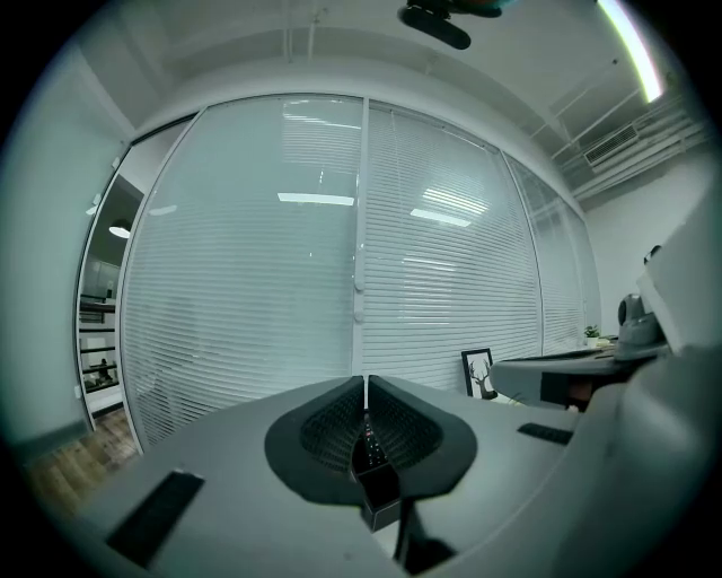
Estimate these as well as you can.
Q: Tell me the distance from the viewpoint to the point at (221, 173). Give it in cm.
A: 55.7
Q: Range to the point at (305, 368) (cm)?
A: 51.6
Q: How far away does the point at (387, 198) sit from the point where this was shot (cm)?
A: 66.2
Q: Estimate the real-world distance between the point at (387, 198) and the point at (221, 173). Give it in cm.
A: 77.3
